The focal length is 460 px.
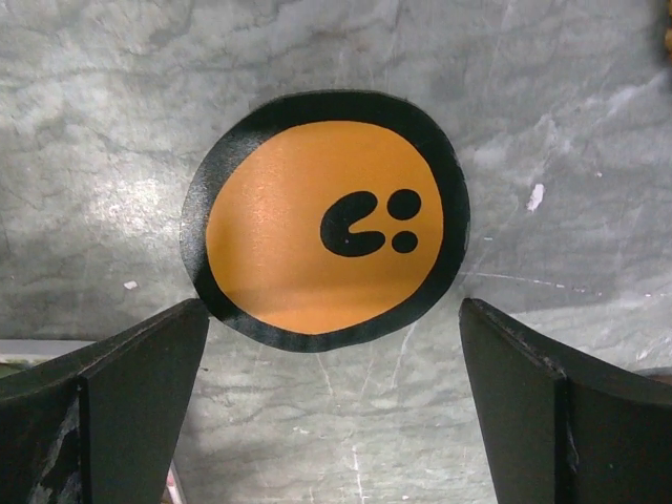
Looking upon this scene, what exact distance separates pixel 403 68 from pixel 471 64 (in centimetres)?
1.7

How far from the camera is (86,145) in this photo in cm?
12.6

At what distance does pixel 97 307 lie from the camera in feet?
0.511

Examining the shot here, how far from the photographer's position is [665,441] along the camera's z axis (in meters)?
0.051

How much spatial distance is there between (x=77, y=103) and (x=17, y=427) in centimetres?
8.7

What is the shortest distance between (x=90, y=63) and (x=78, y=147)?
24 mm

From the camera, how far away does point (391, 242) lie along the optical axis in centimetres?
13.7

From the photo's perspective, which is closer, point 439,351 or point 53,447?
point 53,447

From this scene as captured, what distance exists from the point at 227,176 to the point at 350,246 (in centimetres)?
4.1

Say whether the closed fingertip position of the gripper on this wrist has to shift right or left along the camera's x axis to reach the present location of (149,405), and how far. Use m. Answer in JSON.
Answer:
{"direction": "left", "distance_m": 0.043}

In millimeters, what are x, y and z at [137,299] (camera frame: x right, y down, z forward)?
(-66, 16, 153)

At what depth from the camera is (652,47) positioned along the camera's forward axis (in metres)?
0.108

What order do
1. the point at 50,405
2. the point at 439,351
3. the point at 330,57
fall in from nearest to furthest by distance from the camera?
1. the point at 50,405
2. the point at 330,57
3. the point at 439,351

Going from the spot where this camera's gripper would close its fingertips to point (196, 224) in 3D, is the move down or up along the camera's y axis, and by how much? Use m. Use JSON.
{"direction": "up", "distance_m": 0.026}

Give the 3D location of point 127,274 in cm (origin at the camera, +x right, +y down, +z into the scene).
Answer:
(-6.7, 0.7, 14.8)

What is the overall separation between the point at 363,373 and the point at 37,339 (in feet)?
0.385

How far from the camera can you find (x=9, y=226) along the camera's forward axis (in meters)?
0.141

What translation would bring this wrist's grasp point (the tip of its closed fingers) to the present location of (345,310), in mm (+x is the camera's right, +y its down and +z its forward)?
(5, 1, 1)

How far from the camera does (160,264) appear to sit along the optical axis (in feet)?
0.478

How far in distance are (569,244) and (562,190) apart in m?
0.019

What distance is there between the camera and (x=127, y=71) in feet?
0.381

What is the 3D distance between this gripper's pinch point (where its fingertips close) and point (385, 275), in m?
0.021

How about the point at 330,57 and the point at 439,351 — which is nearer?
the point at 330,57

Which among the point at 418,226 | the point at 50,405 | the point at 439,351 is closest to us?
the point at 50,405

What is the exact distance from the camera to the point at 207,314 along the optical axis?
15.1 centimetres

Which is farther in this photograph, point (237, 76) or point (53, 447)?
point (237, 76)

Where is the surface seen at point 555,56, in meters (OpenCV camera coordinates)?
(0.055, -0.048, 0.110)
